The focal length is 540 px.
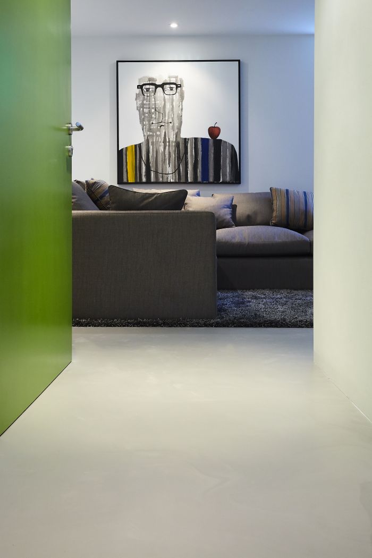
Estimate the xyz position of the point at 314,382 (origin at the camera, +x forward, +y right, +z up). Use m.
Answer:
(1.83, 0.43, -0.35)

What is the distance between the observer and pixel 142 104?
5.98 m

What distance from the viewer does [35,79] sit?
64.3 inches

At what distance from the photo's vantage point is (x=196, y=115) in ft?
19.7

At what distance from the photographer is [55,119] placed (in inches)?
74.2

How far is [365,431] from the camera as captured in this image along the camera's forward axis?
4.49ft

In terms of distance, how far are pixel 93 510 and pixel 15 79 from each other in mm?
1109

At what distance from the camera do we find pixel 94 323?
3.01m

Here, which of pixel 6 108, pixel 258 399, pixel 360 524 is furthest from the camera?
pixel 258 399

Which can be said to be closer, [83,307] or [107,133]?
[83,307]

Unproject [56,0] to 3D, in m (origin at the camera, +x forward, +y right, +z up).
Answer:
(1.90, -0.46, 0.98)

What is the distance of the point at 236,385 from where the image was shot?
1.80 m

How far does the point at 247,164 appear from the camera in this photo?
6.04m

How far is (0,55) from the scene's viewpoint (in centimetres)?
134

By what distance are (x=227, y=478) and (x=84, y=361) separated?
3.90ft

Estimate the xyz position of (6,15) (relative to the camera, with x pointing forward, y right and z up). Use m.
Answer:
(1.37, -0.46, 0.67)

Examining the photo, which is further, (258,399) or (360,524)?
(258,399)

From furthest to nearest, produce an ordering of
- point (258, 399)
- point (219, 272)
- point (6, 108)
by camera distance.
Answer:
point (219, 272) > point (258, 399) > point (6, 108)

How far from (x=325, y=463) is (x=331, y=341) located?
0.75m

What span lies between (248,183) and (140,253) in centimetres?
337

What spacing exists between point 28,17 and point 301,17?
4.61 metres

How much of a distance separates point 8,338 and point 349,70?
4.13ft

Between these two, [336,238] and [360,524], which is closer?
[360,524]
